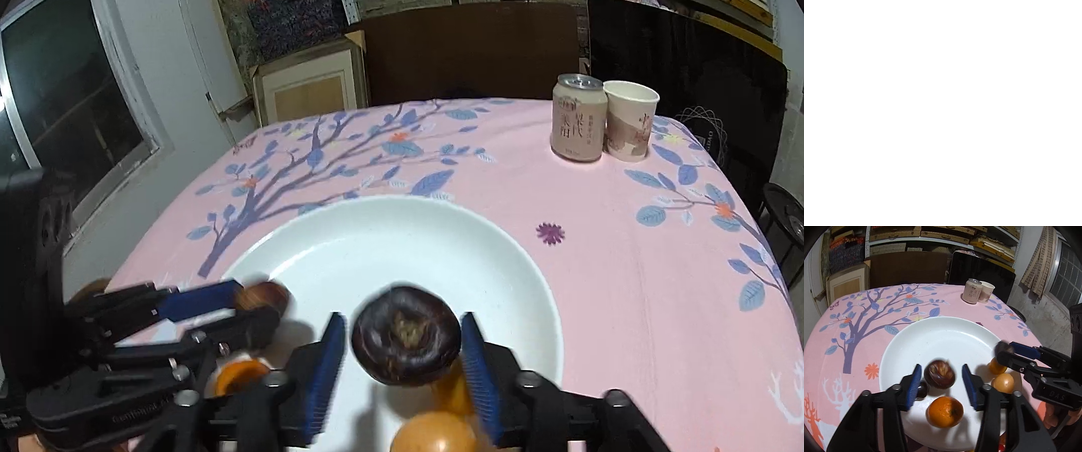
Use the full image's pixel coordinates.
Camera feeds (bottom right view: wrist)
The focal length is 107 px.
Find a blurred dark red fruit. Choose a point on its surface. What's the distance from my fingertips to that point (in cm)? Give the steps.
Where the fingertips would meet: at (941, 368), depth ≈ 13.1 cm
Blurred dark red fruit: at (939, 374), depth ≈ 14.7 cm
Ahead = object depth - fingertip depth = 14.7 - 13.1 = 1.6 cm
Right of the fingertips ≈ -0.3 cm
Down from the fingertips ≈ 1.3 cm
Distance = √(ahead² + right² + down²) = √(1.6² + (-0.3)² + 1.3²) = 2.1 cm
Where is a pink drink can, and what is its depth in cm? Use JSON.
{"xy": [971, 291], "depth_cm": 35.0}
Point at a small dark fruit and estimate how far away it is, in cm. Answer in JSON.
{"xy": [923, 390], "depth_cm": 13.1}
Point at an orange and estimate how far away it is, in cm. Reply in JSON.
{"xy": [945, 412], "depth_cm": 10.3}
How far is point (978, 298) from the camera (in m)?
0.380
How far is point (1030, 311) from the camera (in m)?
1.045
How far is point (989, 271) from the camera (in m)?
0.992
